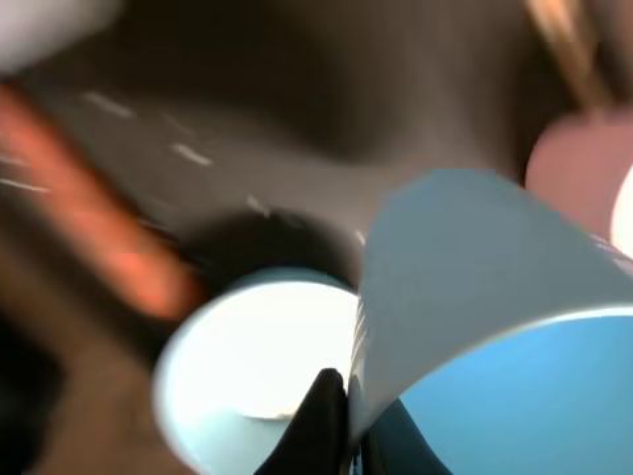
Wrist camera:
> How far would I have to move to get from pixel (363,190) to pixel (305,172) in a straight line? Give it in millimeters.
31
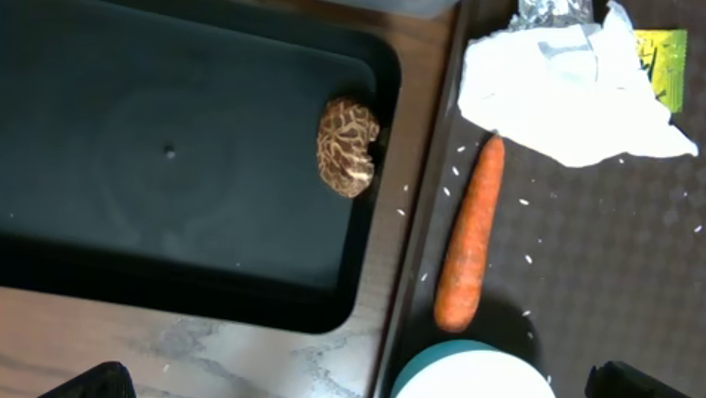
> How far would I have to move to get from pixel (506,103) to pixel (252,325) in a straight line? Give it in millimeters.
218
